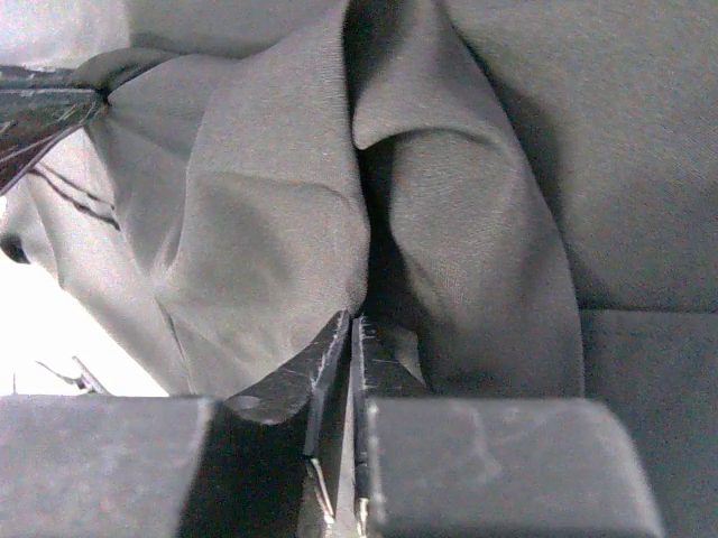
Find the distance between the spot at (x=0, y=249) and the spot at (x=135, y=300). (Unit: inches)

About 12.2 inches.

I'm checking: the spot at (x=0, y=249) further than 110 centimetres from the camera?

No.

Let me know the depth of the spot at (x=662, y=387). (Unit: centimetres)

About 9.6 centimetres.

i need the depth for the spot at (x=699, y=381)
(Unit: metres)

About 0.090 metres.

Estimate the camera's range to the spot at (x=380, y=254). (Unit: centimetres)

About 13.1 centimetres.

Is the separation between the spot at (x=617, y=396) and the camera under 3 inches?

No.

